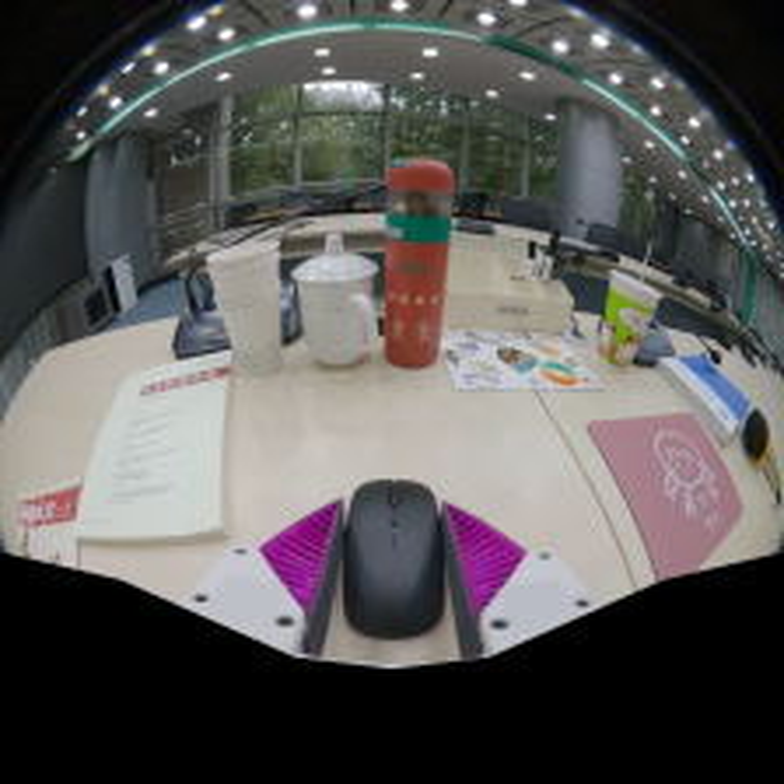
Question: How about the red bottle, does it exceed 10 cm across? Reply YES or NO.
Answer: NO.

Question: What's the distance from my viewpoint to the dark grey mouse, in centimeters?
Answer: ~13.2 cm.

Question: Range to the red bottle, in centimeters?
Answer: ~23.2 cm.

